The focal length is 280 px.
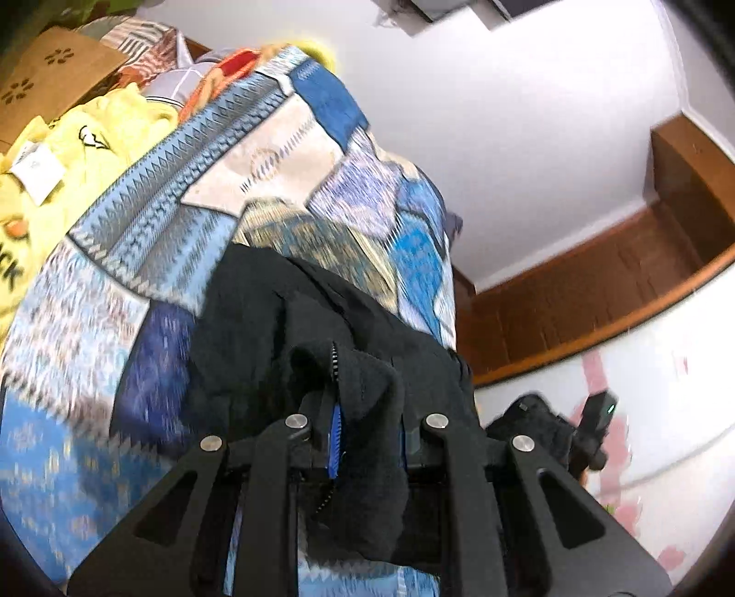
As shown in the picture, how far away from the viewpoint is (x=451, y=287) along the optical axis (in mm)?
747

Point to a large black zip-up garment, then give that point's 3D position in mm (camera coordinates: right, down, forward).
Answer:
[285,321], at (-70, 21, 235)

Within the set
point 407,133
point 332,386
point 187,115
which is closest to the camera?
point 332,386

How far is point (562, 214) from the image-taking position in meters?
1.647

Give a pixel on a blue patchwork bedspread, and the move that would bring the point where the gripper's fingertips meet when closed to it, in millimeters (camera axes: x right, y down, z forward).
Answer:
[152,239], offset (-238, -98, 110)

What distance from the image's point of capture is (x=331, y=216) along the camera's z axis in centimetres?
45.8

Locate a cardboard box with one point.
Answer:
(50, 77)

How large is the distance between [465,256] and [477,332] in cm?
62.9

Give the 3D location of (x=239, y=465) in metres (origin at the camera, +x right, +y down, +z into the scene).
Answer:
(-0.036, 0.047, 0.063)

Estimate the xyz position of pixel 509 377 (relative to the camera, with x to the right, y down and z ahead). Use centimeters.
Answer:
(72.8, 41.5, 127.7)

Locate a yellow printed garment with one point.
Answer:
(69,152)

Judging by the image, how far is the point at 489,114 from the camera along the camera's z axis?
111.4 centimetres

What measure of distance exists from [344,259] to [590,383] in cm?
128.6

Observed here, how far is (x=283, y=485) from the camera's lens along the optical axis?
0.176 ft

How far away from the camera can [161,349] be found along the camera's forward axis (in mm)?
195

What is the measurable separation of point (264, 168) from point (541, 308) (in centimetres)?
208.9

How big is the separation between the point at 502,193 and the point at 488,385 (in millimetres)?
1158

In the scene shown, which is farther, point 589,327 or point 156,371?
point 589,327

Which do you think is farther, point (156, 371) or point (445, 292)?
point (445, 292)

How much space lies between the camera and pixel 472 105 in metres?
1.085

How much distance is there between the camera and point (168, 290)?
0.762 feet
